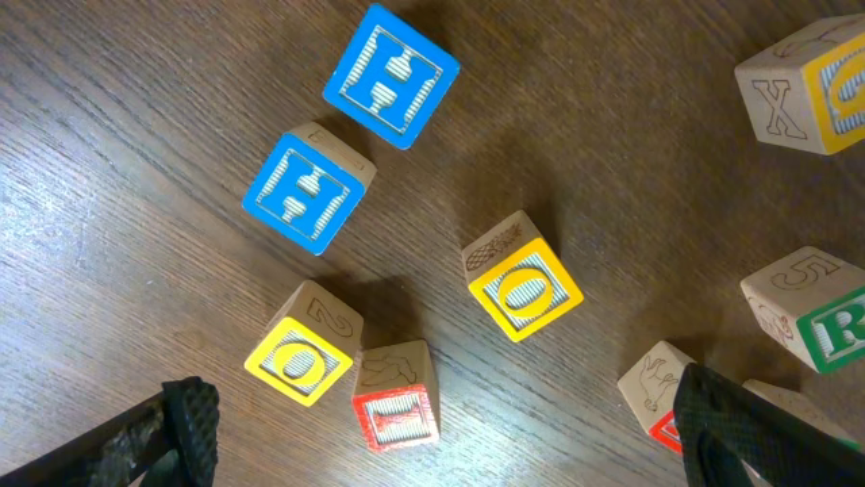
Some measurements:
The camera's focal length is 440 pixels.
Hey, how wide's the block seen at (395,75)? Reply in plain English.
The estimated width of the block seen at (395,75) is 29 mm.
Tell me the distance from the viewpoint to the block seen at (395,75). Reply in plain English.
Looking through the camera, the block seen at (395,75) is about 125 mm away.
